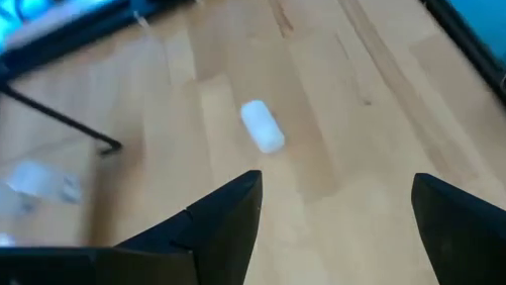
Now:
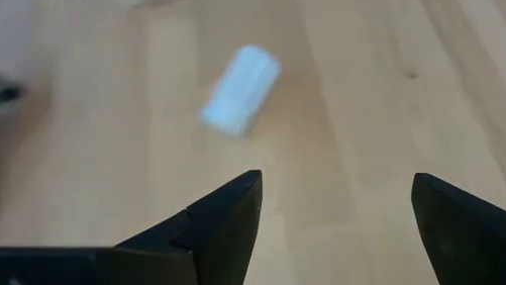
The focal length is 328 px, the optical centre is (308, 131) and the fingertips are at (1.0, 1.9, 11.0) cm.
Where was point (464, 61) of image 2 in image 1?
[398, 91]
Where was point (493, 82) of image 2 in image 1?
[416, 101]
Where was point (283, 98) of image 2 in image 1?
[292, 129]
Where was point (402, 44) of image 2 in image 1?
[360, 85]
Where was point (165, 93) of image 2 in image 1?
[217, 137]
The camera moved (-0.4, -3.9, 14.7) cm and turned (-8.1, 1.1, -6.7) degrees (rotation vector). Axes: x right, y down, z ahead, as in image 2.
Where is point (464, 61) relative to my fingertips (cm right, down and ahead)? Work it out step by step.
Same point in image 1: (398, 91)
Lens distortion: small
Corrected for the turn = (398, 91) rotated by (8.1, -1.1, 6.7) degrees = (400, 54)
Shift in x = 400 − 464 = -64 px
Pixels from centre = 400 − 308 = 92 px
Depth = (focal length × move right − pixels from centre × move ahead) / shift = (328 × (-0.4) − 92 × 14.7) / (-64) = (-131.2 − 1352.4) / (-64) = -1483.6 / (-64) = 23.2 cm
Right of the camera = (x − centre x) × depth / focal length = (464 − 308) × 23.2 / 328 = 11.0 cm
Down from the camera = (y − centre y) × depth / focal length = (61 − 131) × 23.2 / 328 = -5.0 cm
Offset = (right, down, depth) − fingertips = (11.0, -5.0, 23.2) − (1.0, 1.9, 11.0) = (10.0, -6.9, 12.2) cm
Between the fingers? no
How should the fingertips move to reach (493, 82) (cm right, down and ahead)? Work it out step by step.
Same point in image 1: (416, 101)
Lens distortion: small
Corrected for the turn = (416, 101) rotated by (8.1, -1.1, 6.7) degrees = (417, 67)
Shift in x = 417 − 493 = -76 px
Pixels from centre = 417 − 308 = 109 px
Depth = (focal length × move right − pixels from centre × move ahead) / shift = (328 × (-0.4) − 109 × 14.7) / (-76) = (-131.2 − 1602.3) / (-76) = -1733.5 / (-76) = 22.8 cm
Right of the camera = (x − centre x) × depth / focal length = (493 − 308) × 22.8 / 328 = 12.9 cm
Down from the camera = (y − centre y) × depth / focal length = (82 − 131) × 22.8 / 328 = -3.4 cm
Offset = (right, down, depth) − fingertips = (12.9, -3.4, 22.8) − (1.0, 1.9, 11.0) = (11.9, -5.3, 11.8) cm
Between the fingers? no
